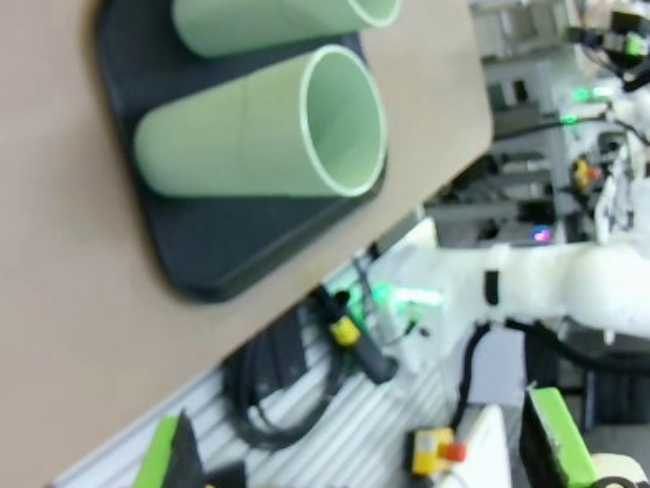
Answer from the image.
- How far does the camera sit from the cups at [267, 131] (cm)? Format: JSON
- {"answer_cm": 31.7}
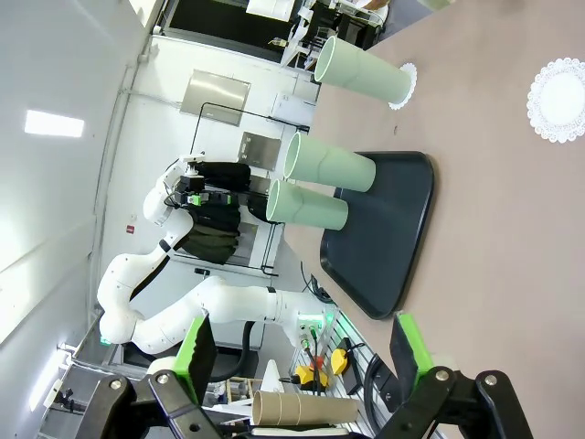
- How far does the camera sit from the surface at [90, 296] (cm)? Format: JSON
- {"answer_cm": 413.5}
